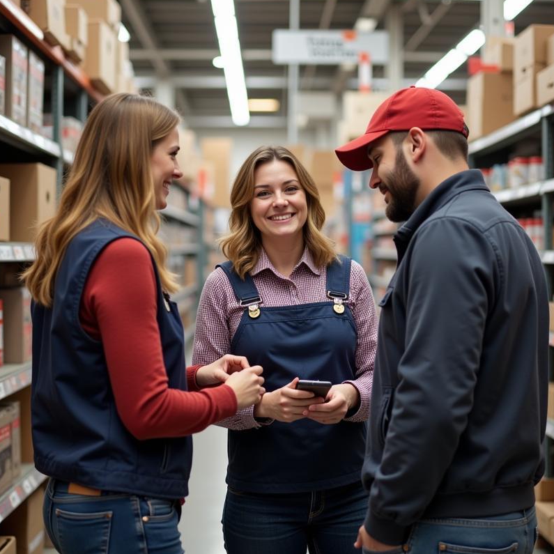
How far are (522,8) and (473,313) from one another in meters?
9.37

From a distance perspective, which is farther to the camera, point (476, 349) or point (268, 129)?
point (268, 129)

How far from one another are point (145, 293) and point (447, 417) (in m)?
0.62

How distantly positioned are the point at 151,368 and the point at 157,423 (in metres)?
0.11

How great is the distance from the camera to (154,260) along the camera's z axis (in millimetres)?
1463

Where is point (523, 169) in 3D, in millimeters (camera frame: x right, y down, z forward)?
(1486, -647, 4243)

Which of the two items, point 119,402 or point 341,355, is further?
point 341,355

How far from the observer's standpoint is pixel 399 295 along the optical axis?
1.48 metres

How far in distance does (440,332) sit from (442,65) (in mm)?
12993

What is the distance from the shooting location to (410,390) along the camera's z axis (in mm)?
1342

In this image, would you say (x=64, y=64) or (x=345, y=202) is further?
(x=345, y=202)

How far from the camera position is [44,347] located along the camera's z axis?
59.9 inches

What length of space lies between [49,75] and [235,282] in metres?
2.27

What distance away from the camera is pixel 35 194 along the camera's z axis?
3.14m

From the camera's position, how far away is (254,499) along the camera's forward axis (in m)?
1.90

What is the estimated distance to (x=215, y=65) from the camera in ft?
48.0

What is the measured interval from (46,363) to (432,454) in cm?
81

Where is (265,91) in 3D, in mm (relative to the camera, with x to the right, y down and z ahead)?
(-303, -4747, 17955)

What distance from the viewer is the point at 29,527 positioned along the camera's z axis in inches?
124

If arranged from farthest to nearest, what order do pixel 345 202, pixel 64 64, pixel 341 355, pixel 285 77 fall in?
pixel 285 77 → pixel 345 202 → pixel 64 64 → pixel 341 355

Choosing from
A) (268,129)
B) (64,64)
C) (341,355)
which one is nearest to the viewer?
(341,355)

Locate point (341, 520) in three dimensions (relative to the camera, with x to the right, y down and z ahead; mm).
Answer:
(175, 655, 1918)

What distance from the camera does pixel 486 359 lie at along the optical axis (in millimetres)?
1400
